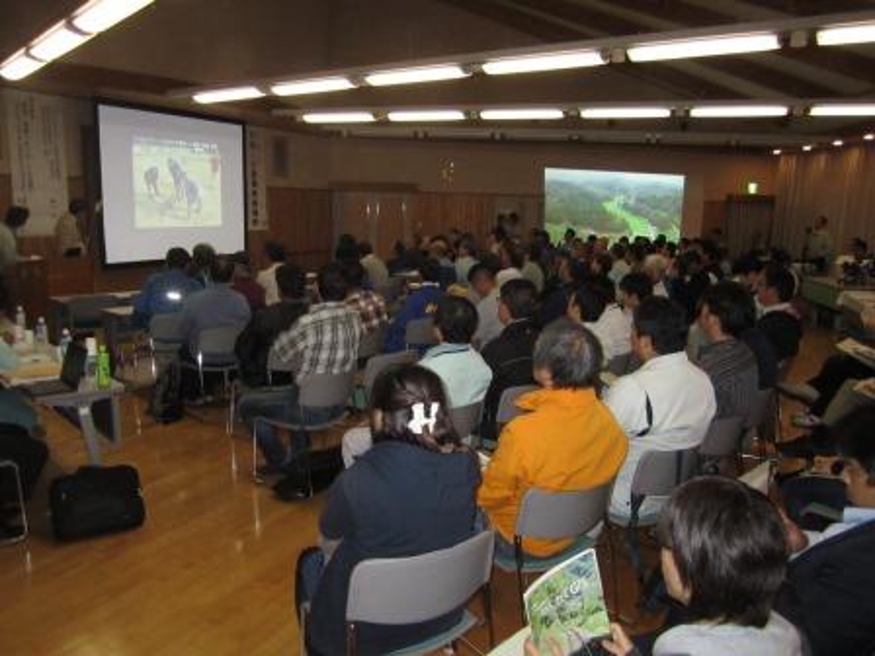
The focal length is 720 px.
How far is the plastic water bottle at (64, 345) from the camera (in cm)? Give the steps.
Endpoints: (68, 328), (59, 360)
Real span ≈ 21.3 cm
Apparent span = √((68 − 59)² + (360 − 328)²) = 33 px
Distance = focal length × real span / apparent span = 720 × 21.3 / 33 = 464.7 cm
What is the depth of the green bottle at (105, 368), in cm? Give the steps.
Endpoints: (101, 343), (104, 387)
Real span ≈ 26.8 cm
Apparent span = √((104 − 101)² + (387 − 343)²) = 44 px
Distance = focal length × real span / apparent span = 720 × 26.8 / 44 = 438.5 cm
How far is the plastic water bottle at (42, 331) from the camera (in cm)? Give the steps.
Endpoints: (39, 316), (42, 347)
Real span ≈ 22.7 cm
Apparent span = √((42 − 39)² + (347 − 316)²) = 31 px
Distance = focal length × real span / apparent span = 720 × 22.7 / 31 = 527.2 cm
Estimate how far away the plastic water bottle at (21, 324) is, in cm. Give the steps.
Endpoints: (19, 305), (20, 342)
Real span ≈ 25.1 cm
Apparent span = √((20 − 19)² + (342 − 305)²) = 37 px
Distance = focal length × real span / apparent span = 720 × 25.1 / 37 = 488.4 cm
